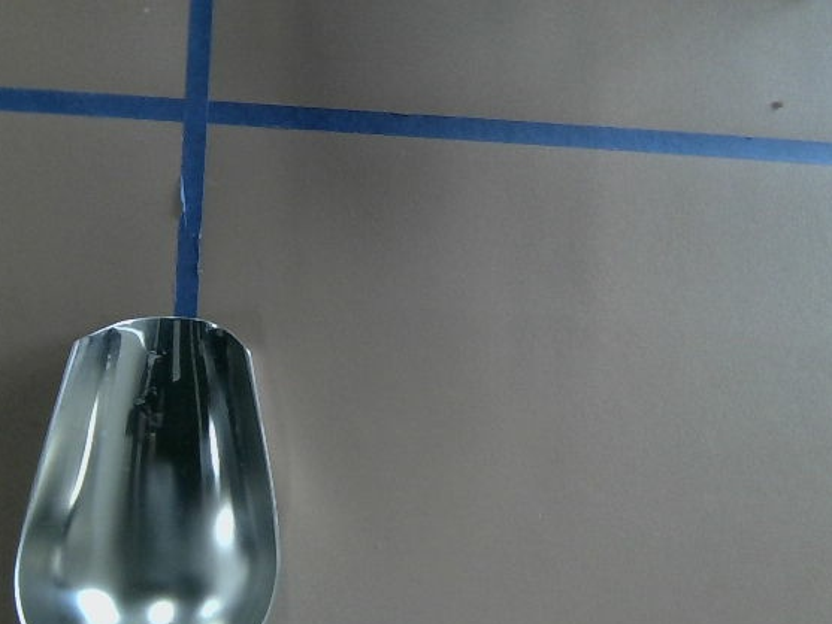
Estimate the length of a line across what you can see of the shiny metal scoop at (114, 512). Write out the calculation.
Real size ≈ 9.5 cm
Edge pixels: (27, 512), (275, 512)
Size in pixels = 275 − 27 = 248 px
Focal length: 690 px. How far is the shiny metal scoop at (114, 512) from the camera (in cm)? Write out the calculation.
Distance = focal length × real size / size in pixels = 690 × 9.5 / 248 = 26.4 cm
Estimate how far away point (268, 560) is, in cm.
27.7
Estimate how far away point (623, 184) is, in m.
0.312
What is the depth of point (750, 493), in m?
0.319
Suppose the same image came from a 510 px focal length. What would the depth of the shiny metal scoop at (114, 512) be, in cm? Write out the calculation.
Distance = focal length × real size / size in pixels = 510 × 9.5 / 248 = 19.5 cm
